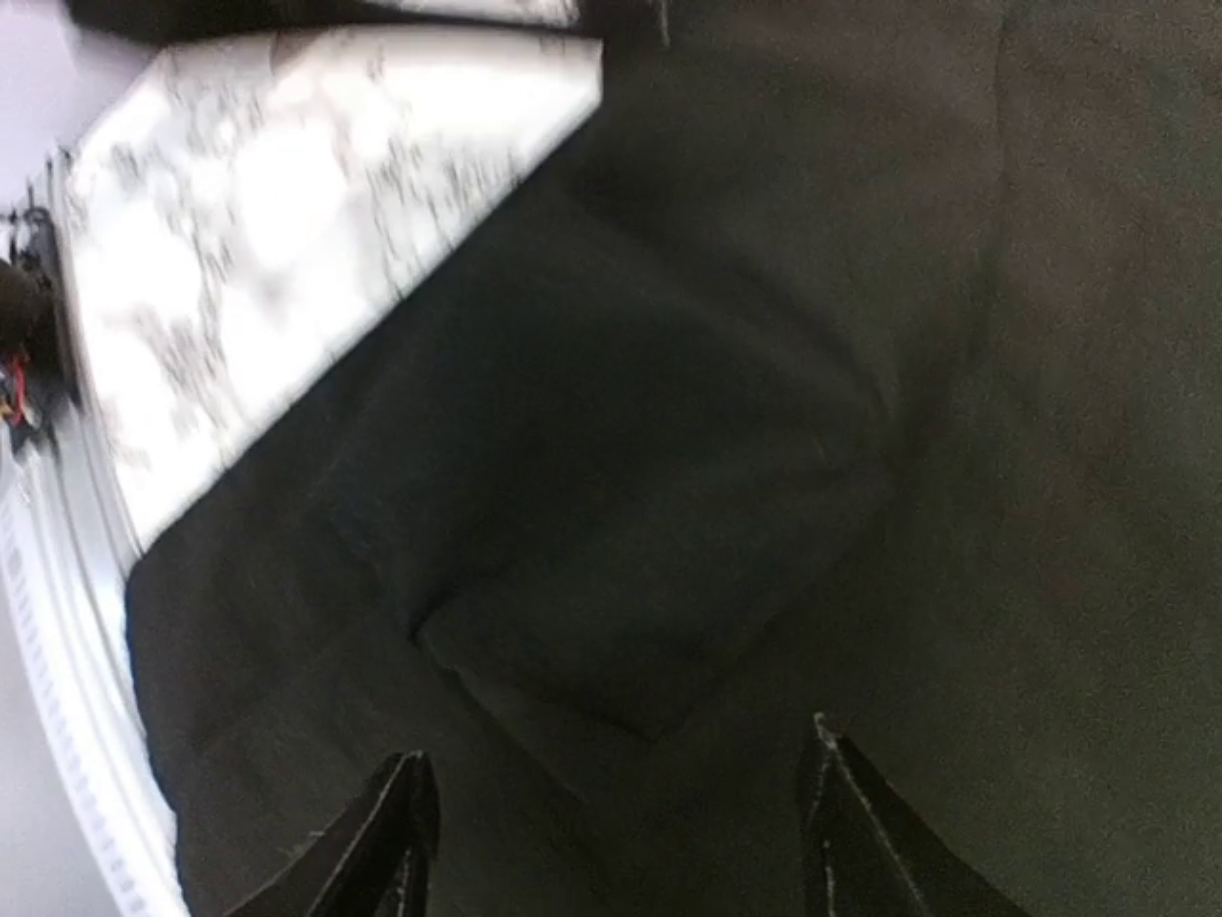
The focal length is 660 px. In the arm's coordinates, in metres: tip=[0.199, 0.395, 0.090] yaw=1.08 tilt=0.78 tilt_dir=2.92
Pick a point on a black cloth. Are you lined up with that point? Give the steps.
Black cloth: pixel (808, 402)
Spot straight below the gripper: (670, 731)
Error right in the image ~ 0.042 m
Error up in the image ~ 0.086 m
Image right, in the arm's axes = (cos(yaw), sin(yaw)) = (cos(1.08), sin(1.08)) = (0.471, 0.882)
Image up, in the arm's axes = (-sin(yaw), cos(yaw)) = (-0.882, 0.471)
Move = error right * image right + error up * image up = 0.042 * (0.471, 0.882) + 0.086 * (-0.882, 0.471) = (-0.056, 0.078) m
Goal = tip + move = (0.199, 0.395) + (-0.056, 0.078) = (0.143, 0.473) m
Length of the move = sqrt((-0.056)**2 + 0.078**2) = 0.096 m
Lined up (within 0.02 m)? 0.096 >= 0.02, so no
